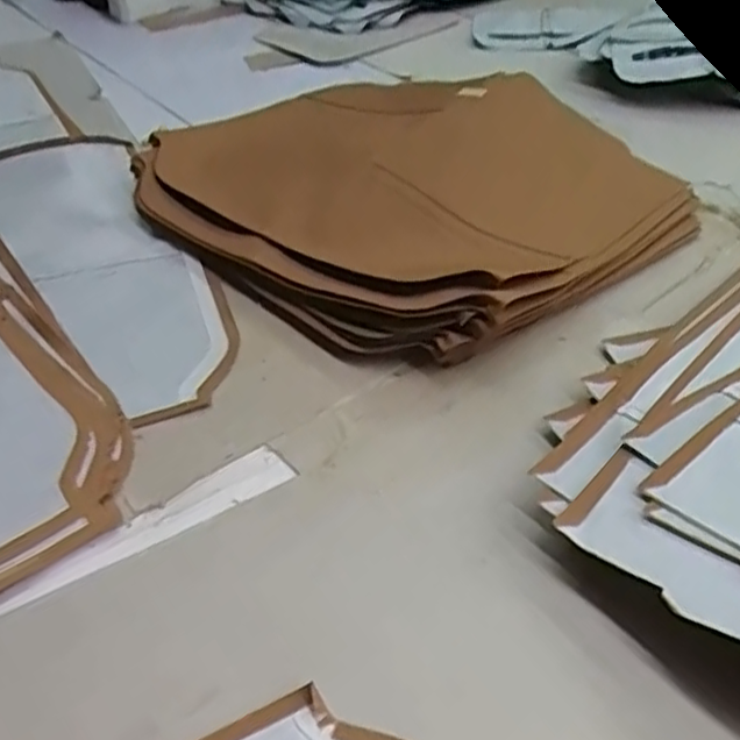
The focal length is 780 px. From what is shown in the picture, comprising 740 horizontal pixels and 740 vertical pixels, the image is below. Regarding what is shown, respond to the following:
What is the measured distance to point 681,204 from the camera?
638 millimetres

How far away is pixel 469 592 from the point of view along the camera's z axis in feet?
1.292

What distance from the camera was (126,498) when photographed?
0.439 meters

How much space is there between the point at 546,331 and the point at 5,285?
0.402 metres

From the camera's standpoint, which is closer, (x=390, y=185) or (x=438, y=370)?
(x=438, y=370)

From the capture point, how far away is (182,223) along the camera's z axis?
0.648 m

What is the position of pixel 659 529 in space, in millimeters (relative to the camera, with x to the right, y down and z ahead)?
(138, 77, 372)

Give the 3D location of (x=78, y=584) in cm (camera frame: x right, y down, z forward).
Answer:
(-14.8, 10.9, 39.5)

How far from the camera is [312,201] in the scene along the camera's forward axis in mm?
639

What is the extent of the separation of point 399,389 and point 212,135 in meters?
0.390

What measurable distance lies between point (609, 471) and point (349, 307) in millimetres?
222

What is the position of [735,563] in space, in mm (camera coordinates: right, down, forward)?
(164, 87, 348)

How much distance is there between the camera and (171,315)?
22.54 inches

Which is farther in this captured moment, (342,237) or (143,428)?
(342,237)

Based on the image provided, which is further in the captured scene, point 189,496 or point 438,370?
point 438,370

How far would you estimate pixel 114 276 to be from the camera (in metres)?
0.625

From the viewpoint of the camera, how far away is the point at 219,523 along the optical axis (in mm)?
423

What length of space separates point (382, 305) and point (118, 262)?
0.246 m

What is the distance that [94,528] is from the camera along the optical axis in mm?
417

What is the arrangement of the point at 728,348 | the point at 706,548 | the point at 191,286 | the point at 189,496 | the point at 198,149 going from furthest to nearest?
the point at 198,149 → the point at 191,286 → the point at 728,348 → the point at 189,496 → the point at 706,548

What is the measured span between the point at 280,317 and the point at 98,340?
133 mm

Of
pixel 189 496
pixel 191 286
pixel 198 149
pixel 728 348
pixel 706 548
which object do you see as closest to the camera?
pixel 706 548

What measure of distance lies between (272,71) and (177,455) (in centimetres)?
66.9
